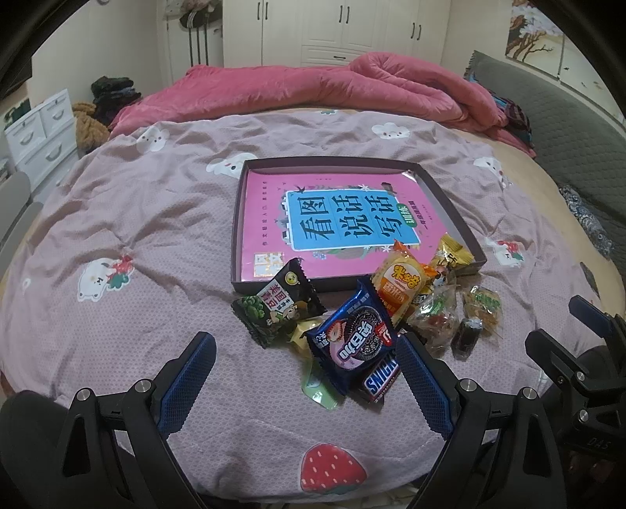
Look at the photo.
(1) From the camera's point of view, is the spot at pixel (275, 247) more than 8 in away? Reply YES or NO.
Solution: YES
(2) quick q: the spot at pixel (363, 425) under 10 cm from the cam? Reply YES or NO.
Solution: NO
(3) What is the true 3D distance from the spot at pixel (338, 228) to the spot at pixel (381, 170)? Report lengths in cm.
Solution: about 16.8 cm
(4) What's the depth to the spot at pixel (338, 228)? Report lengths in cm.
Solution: about 29.4 cm
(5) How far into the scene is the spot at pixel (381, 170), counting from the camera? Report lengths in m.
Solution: about 0.375 m
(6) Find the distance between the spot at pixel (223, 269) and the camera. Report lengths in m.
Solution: about 0.246 m
